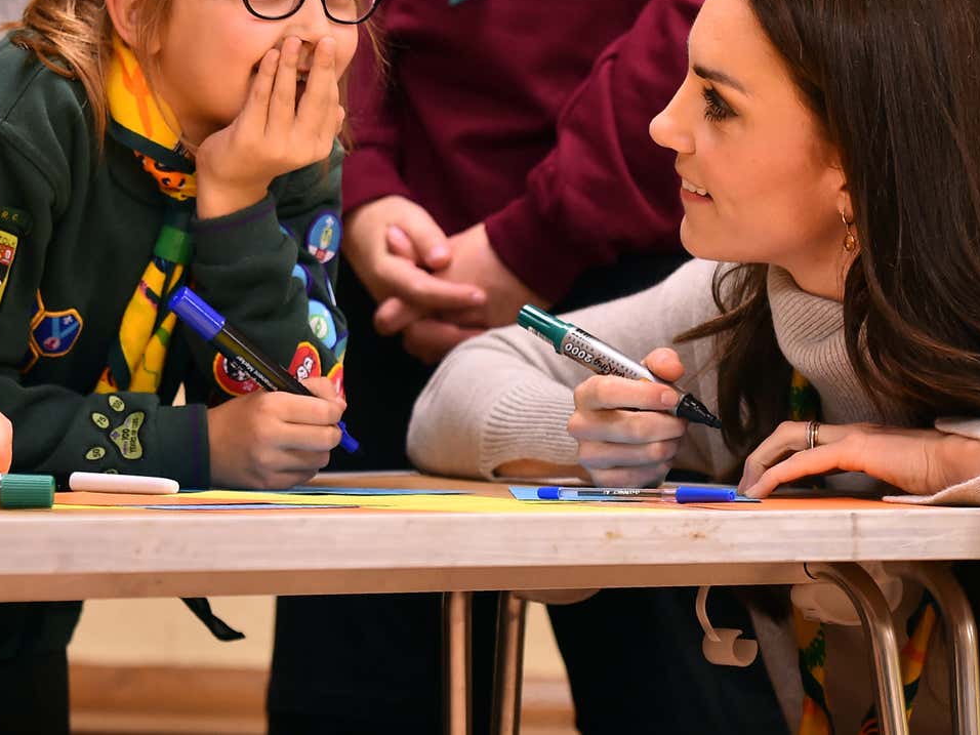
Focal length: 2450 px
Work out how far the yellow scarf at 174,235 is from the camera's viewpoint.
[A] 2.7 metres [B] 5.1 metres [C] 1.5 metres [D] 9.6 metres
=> [C]
